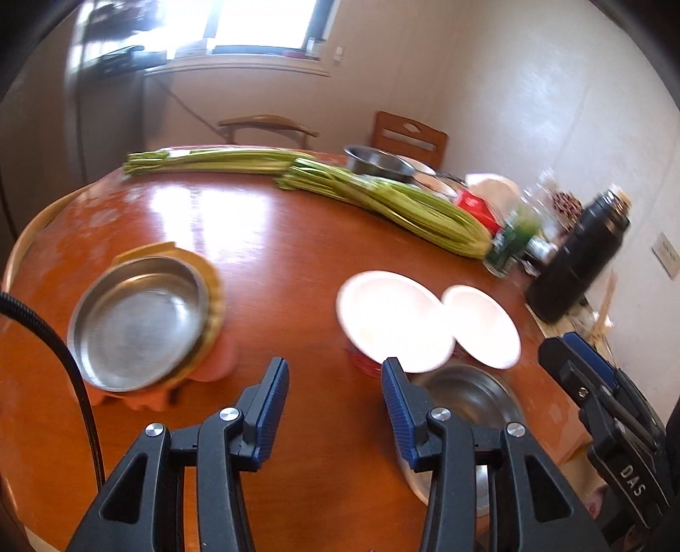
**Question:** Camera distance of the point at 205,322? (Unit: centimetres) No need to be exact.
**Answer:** 18 cm from the camera.

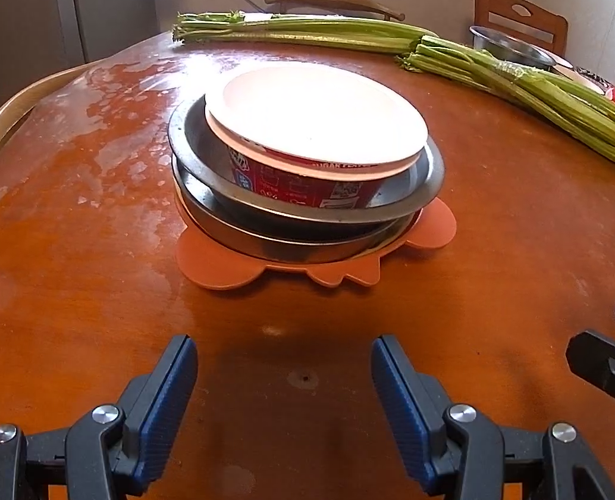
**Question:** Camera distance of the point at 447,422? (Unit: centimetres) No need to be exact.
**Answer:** 8 cm from the camera.

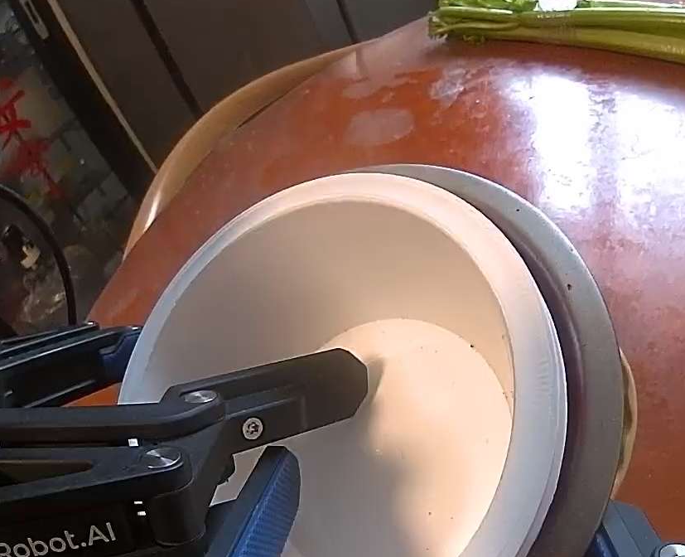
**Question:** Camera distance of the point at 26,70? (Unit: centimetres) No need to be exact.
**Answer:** 125 cm from the camera.

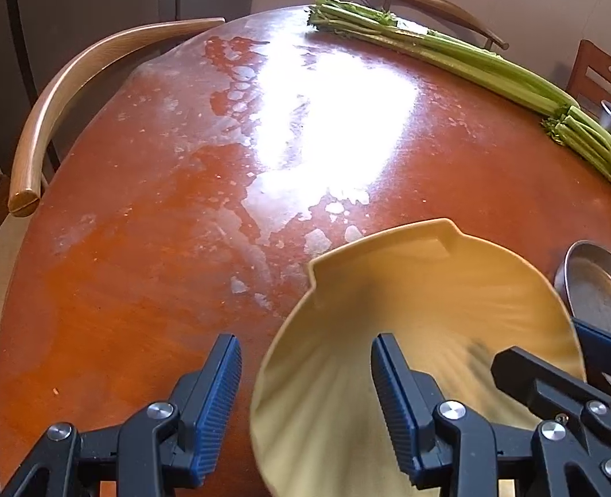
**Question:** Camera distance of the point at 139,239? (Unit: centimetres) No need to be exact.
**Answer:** 18 cm from the camera.

